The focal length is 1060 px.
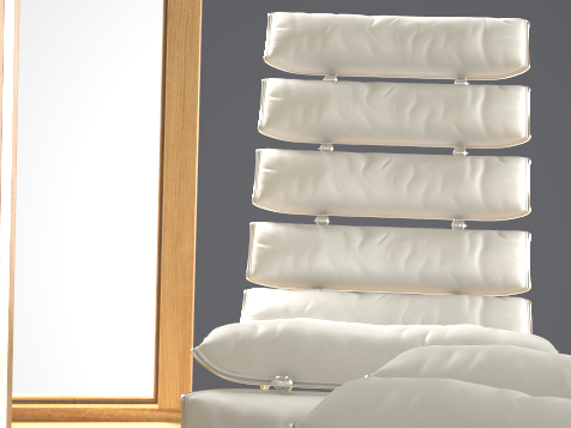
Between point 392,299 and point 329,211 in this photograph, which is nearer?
point 392,299

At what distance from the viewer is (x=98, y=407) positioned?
263cm

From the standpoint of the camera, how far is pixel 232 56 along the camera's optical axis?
2.62 m

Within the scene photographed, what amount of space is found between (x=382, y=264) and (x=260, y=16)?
828 millimetres

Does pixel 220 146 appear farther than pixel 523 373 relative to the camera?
Yes

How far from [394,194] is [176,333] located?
2.50 feet

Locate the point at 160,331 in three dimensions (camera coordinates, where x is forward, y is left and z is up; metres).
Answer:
(2.62, 0.30, -0.29)

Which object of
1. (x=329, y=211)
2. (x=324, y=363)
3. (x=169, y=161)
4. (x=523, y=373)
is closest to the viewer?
(x=523, y=373)

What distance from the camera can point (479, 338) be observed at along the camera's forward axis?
5.19ft

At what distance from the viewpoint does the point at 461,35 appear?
222 centimetres

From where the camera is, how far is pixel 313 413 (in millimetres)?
1076

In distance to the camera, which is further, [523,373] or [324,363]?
[324,363]

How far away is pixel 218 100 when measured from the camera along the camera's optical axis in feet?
8.61

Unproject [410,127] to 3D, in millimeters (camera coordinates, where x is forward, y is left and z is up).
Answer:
(2186, -260, 179)

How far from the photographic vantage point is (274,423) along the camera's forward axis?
4.92ft

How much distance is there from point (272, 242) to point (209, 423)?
2.16ft

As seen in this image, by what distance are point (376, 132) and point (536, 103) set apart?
2.16 ft

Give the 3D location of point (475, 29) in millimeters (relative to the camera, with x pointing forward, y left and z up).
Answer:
(2222, -402, 390)

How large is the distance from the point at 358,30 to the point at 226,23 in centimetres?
48

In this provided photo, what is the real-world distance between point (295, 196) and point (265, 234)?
0.10 meters

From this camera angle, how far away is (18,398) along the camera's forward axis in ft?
8.71

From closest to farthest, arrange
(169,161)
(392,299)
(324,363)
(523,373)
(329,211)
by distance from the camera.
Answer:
1. (523,373)
2. (324,363)
3. (392,299)
4. (329,211)
5. (169,161)

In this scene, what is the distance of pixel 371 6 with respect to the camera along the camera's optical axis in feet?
8.64
